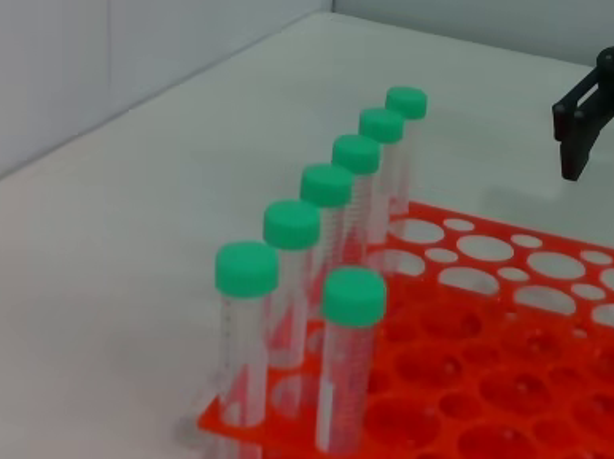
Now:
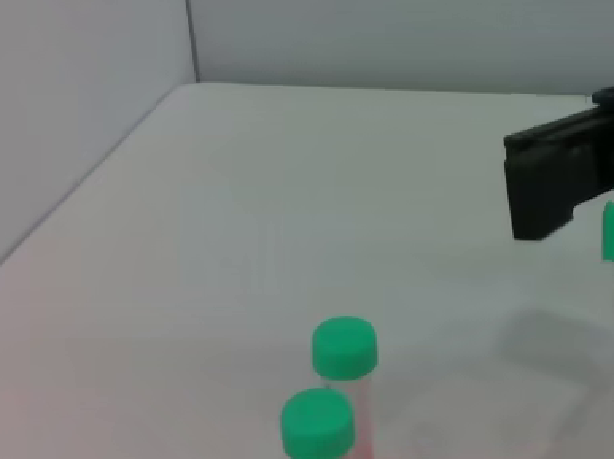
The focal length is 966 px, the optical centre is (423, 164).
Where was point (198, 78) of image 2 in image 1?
[333, 9]
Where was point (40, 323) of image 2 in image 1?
[196, 123]
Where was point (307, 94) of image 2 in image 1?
[415, 35]
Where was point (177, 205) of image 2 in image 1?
[302, 80]
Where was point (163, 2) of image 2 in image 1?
out of view
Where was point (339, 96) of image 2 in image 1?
[440, 40]
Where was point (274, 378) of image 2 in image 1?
hidden
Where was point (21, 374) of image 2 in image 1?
[180, 146]
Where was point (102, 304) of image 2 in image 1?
[240, 122]
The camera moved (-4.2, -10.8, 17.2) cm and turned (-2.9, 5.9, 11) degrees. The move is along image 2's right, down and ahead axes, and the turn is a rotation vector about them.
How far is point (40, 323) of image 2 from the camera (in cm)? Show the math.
Same point in image 1: (196, 123)
Lens distortion: small
Corrected for the turn = (196, 123) rotated by (2.9, -5.9, -11) degrees = (79, 127)
Shift in y = 127 − 323 = -196 px
Pixels from centre = 127 − 164 = -37 px
Depth = (focal length × move down − pixels from centre × move ahead) ÷ shift = (966 × (-10.8) − (-37) × 17.2) ÷ (-196) = (-10432.8 − (-636.4)) ÷ (-196) = -9796.4 ÷ (-196) = 50.0 cm
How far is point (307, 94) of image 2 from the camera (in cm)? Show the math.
Same point in image 1: (415, 35)
Lens distortion: small
Corrected for the turn = (415, 35) rotated by (2.9, -5.9, -11) degrees = (286, -2)
Shift in y = -2 − 94 = -96 px
Pixels from centre = -2 − 164 = -166 px
Depth = (focal length × move down − pixels from centre × move ahead) ÷ shift = (966 × (-10.8) − (-166) × 17.2) ÷ (-96) = (-10432.8 − (-2855.2)) ÷ (-96) = -7577.6 ÷ (-96) = 78.9 cm
